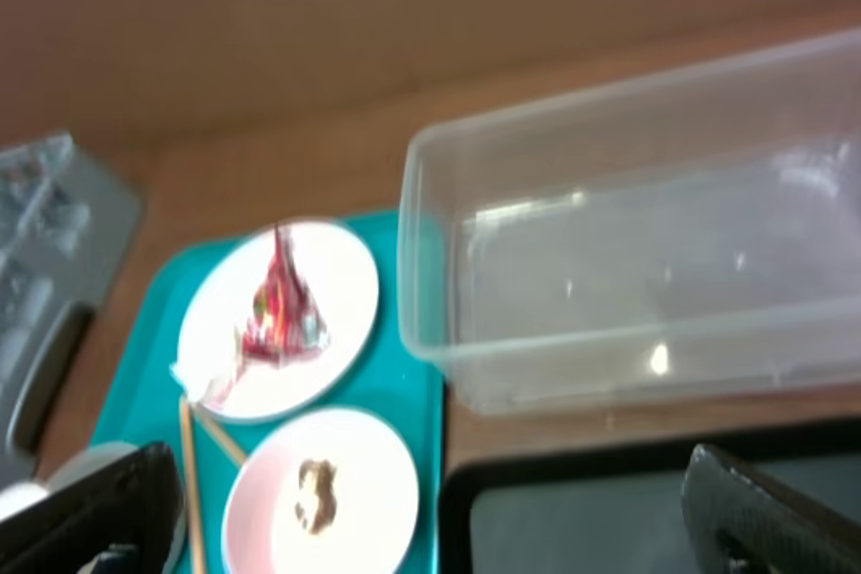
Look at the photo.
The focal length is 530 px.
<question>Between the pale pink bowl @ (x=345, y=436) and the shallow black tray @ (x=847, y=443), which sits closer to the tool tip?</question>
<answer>I'd say the pale pink bowl.</answer>
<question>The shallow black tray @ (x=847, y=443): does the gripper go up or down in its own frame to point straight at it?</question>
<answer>Go down.</answer>
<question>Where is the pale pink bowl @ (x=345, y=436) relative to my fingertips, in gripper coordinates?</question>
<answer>Move the gripper 5.7 cm left, 16.8 cm down and 20.1 cm forward.</answer>
